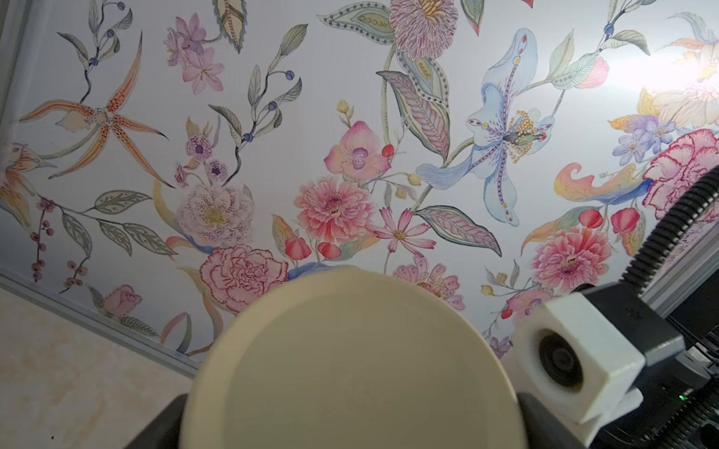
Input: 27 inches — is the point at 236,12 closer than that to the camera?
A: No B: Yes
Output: B: Yes
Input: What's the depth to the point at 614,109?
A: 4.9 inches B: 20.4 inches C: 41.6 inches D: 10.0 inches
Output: B: 20.4 inches
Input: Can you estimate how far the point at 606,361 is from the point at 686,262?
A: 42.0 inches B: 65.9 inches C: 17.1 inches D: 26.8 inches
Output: D: 26.8 inches
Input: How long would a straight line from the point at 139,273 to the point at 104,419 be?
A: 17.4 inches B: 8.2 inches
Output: B: 8.2 inches
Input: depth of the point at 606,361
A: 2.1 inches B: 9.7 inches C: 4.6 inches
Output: C: 4.6 inches
